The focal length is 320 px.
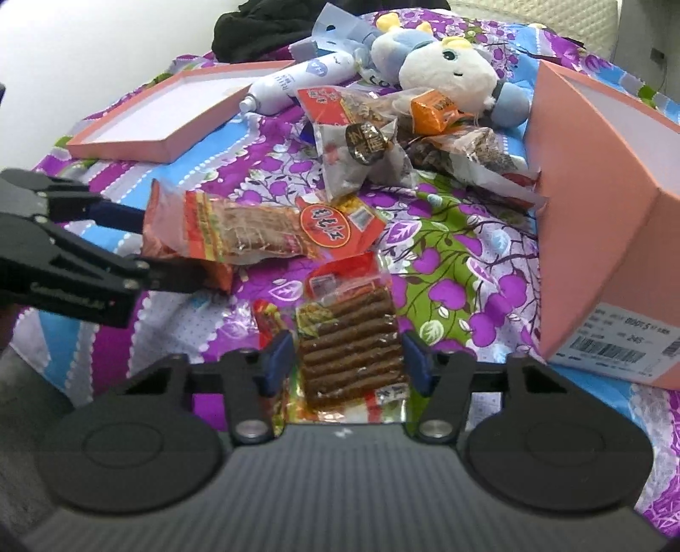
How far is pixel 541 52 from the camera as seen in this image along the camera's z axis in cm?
46.7

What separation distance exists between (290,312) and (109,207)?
15.1cm

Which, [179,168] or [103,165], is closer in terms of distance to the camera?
[179,168]

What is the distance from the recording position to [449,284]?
186mm

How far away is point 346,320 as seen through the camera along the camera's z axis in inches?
5.56

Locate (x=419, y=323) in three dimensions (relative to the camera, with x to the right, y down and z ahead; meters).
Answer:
(0.041, 0.034, 0.169)

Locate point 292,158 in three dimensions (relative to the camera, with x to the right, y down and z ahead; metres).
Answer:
(-0.054, -0.107, 0.309)

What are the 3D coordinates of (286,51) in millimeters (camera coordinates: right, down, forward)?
(-130, -466, 573)

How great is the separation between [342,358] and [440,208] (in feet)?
0.484

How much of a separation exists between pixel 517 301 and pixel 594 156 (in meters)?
0.100

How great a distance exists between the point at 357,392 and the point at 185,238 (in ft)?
0.435

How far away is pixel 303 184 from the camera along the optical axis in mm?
279

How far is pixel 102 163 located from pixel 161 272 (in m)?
0.361

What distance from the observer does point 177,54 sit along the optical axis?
117.4 centimetres

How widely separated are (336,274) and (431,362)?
7.7 cm

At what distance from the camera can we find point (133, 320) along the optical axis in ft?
0.579

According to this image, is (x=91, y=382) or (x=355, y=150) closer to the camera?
(x=91, y=382)

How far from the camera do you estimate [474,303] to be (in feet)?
0.571

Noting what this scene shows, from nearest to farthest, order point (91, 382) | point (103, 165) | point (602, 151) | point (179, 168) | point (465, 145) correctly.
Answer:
point (602, 151)
point (91, 382)
point (465, 145)
point (179, 168)
point (103, 165)

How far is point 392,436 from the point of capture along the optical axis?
0.053 metres

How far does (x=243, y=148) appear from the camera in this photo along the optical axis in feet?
1.095

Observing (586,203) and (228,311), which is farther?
(228,311)

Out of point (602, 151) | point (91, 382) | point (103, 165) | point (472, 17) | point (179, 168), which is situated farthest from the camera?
point (472, 17)
